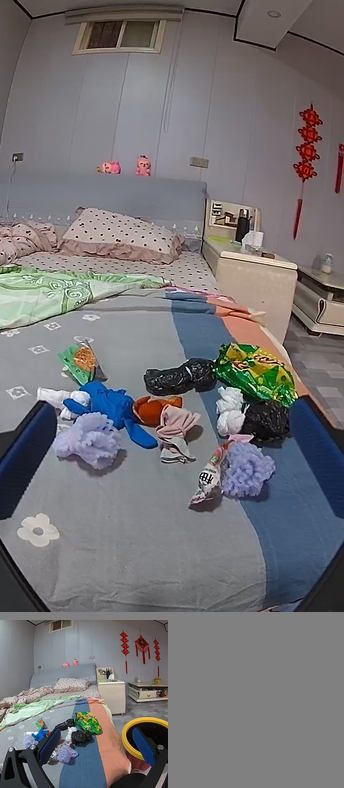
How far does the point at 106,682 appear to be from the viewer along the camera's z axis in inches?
56.12

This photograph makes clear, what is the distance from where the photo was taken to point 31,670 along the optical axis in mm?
2426

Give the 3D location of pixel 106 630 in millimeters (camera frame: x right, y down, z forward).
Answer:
(573, -2184, 1909)

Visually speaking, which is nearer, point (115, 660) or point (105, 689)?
point (105, 689)

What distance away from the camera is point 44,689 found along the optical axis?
185.7cm

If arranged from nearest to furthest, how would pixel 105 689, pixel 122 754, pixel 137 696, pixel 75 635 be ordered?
pixel 122 754 → pixel 105 689 → pixel 137 696 → pixel 75 635

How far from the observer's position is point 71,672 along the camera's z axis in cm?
221.2

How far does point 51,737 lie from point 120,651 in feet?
9.04

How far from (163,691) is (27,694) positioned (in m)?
3.56

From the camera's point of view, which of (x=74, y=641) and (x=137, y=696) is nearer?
(x=137, y=696)

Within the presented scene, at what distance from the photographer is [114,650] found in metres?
2.11

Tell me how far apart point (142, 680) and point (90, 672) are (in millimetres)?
1659

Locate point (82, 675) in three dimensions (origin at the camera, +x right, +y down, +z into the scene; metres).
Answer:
(-0.054, -0.687, 2.140)

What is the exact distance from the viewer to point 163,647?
1700 millimetres

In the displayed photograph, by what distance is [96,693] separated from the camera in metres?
1.35

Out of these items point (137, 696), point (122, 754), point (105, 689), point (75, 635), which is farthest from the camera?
point (75, 635)

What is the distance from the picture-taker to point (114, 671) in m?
2.33

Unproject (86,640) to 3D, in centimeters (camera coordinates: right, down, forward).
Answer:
(-0.5, -182.4, 211.5)

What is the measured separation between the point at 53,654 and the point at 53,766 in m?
2.87

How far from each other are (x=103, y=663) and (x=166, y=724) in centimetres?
236.9

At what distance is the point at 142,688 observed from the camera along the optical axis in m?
1.76

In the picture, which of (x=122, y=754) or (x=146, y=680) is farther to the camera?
(x=146, y=680)

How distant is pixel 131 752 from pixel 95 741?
15.5cm
